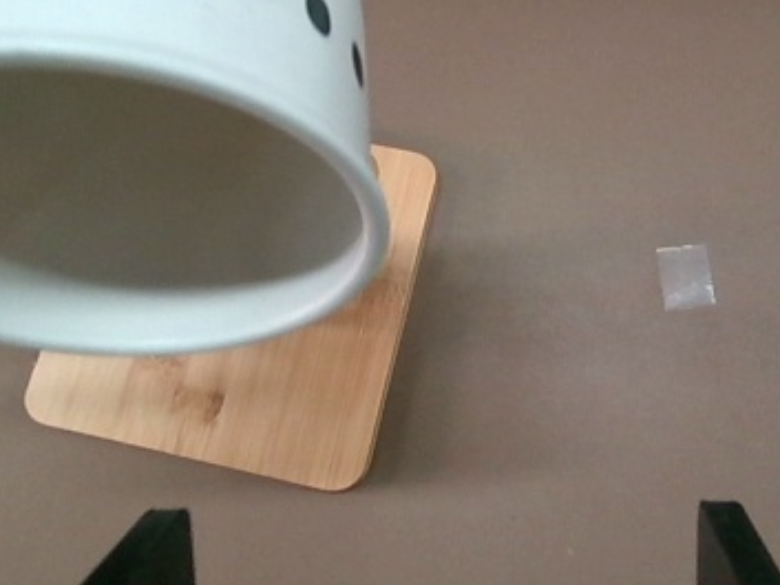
Estimate the left/right move needed to align the gripper with the small pale scrap at 686,279.
(A) left by 4 inches (B) right by 4 inches
(B) right by 4 inches
Does the TCP fall short of the small pale scrap at 686,279 after 4.2 inches along its heading?
(A) No (B) Yes
(B) Yes
